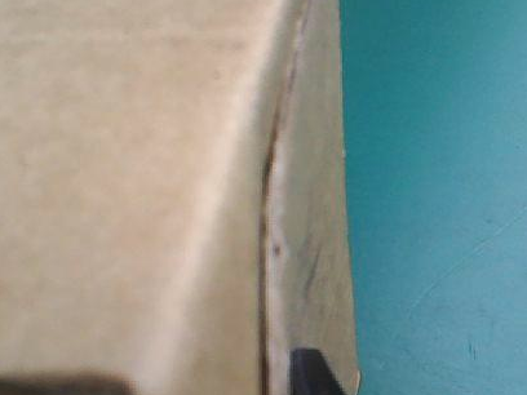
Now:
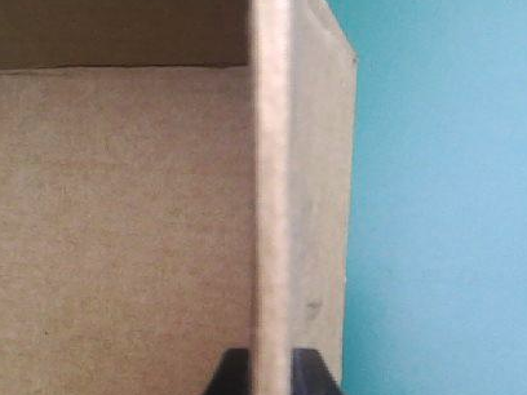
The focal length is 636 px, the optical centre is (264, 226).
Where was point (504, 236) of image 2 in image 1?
out of view
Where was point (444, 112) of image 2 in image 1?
out of view
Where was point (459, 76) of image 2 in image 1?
out of view
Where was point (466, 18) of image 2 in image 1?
out of view
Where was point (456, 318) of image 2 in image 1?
out of view
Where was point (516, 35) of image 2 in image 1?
out of view
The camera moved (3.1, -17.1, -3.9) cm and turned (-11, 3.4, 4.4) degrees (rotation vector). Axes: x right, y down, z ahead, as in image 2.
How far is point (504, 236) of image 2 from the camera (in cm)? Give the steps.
In image 1: out of view, so can't triangulate
Depth ≈ 31.8 cm
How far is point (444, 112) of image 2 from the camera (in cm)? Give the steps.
In image 1: out of view, so can't triangulate
Depth ≈ 33.9 cm
